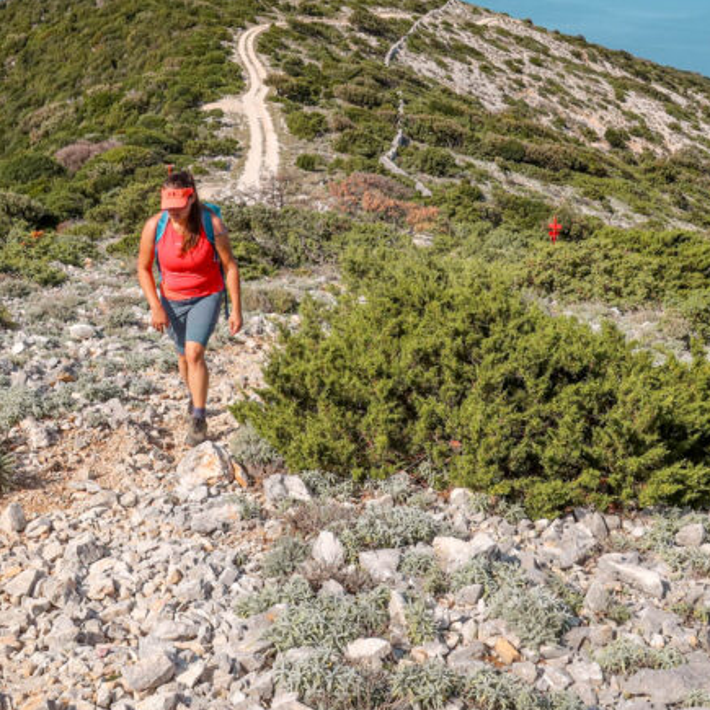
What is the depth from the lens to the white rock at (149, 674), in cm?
394.9
